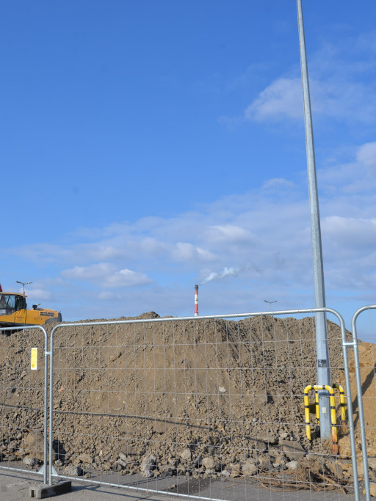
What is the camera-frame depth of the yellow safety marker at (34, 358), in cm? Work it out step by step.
Edge pixels: (34, 347), (34, 370)
True size across the view: about 33.6 cm
Size in the image = 370 - 347 = 23 px
Focal length: about 480 px
Distance from the camera = focal length * true size / size in the image = 480 * 33.6 / 23 = 701.2 cm
